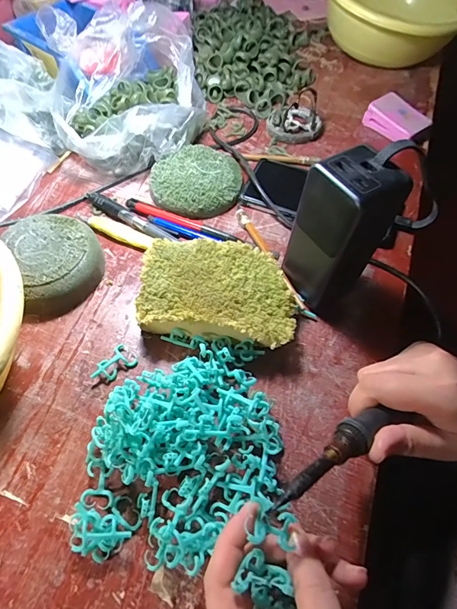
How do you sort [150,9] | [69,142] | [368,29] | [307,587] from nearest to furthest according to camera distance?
[307,587], [69,142], [150,9], [368,29]

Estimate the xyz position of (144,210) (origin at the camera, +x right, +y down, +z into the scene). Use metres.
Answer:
(-0.096, -0.105, 0.406)

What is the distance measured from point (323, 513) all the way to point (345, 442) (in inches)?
2.69

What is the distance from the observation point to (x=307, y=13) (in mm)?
695

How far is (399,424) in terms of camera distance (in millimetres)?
259

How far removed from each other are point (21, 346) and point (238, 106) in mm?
435

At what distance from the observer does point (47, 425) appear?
0.926 feet

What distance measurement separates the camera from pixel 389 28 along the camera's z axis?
522 mm

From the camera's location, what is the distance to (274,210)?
0.414 meters

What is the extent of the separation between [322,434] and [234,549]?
0.118m

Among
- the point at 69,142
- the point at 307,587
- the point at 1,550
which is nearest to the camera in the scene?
the point at 307,587

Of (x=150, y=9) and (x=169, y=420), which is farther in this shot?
(x=150, y=9)

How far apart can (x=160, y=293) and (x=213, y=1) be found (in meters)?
0.720

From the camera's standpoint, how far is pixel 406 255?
400 mm

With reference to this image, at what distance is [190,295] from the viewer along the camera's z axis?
1.009 feet

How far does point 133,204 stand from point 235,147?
0.543ft

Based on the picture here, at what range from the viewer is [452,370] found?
258 millimetres

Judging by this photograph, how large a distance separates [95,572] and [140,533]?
36 millimetres

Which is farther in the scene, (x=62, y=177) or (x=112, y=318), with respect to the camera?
(x=62, y=177)

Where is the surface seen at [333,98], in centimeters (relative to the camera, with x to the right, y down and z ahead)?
(14.5, -29.3, 54.8)

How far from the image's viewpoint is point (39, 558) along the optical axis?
236 millimetres

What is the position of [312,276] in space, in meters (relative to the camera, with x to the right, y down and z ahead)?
(0.074, -0.025, 0.343)

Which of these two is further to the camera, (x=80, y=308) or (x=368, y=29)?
(x=368, y=29)
